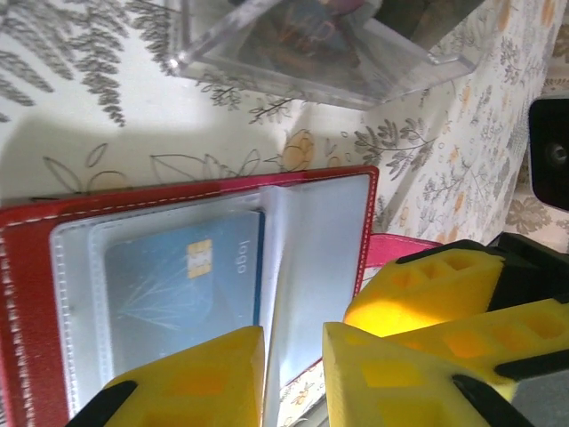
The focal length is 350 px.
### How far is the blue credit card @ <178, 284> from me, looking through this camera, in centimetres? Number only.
10.1

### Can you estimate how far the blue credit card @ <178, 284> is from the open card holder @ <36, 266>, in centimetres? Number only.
3.6

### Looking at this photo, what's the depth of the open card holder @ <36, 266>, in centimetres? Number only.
7.4

